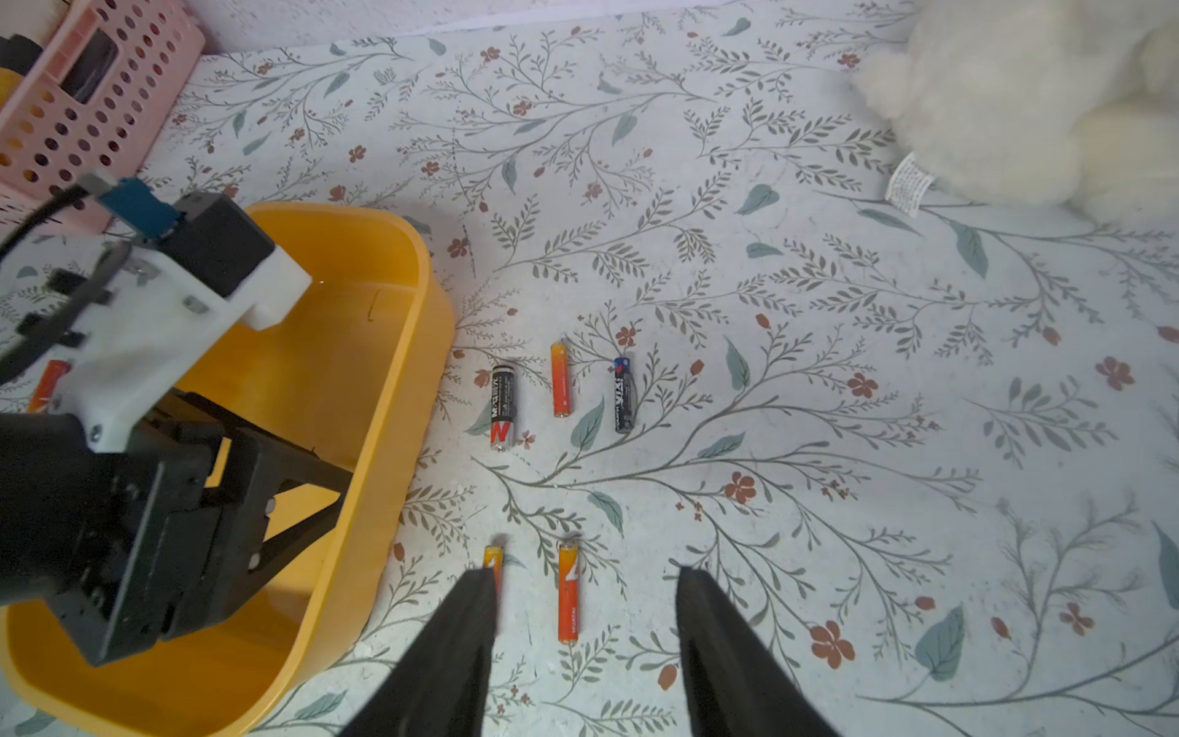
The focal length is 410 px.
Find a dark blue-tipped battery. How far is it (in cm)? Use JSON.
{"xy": [624, 403], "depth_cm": 24.3}
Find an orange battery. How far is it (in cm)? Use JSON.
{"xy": [567, 551], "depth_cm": 22.1}
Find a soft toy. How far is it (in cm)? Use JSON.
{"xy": [1009, 70], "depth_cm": 20.2}
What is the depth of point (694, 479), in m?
0.233
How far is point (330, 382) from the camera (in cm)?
28.2
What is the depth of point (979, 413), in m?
0.225
